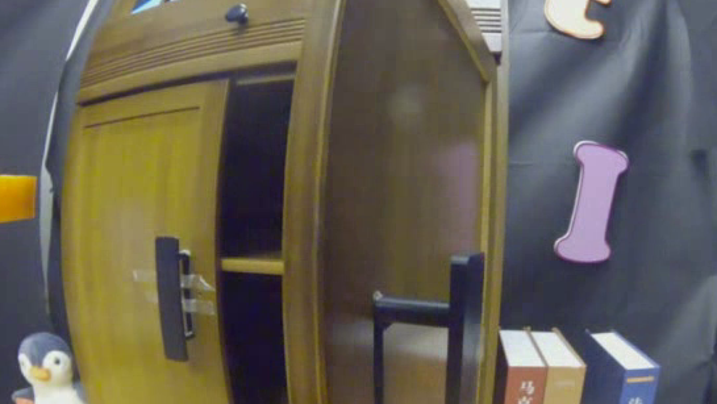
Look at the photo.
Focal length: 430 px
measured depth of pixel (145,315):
44.7 centimetres
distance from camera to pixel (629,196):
94.2 centimetres
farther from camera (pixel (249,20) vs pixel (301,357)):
pixel (249,20)
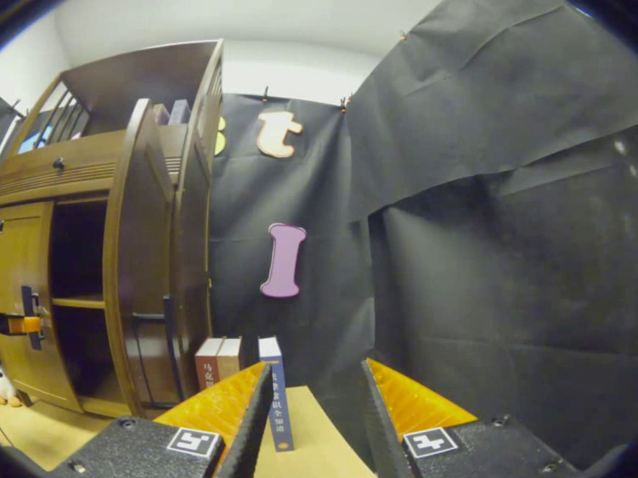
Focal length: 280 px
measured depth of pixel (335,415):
109.3 centimetres
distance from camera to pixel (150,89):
66.8 centimetres
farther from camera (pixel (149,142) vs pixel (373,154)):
pixel (373,154)
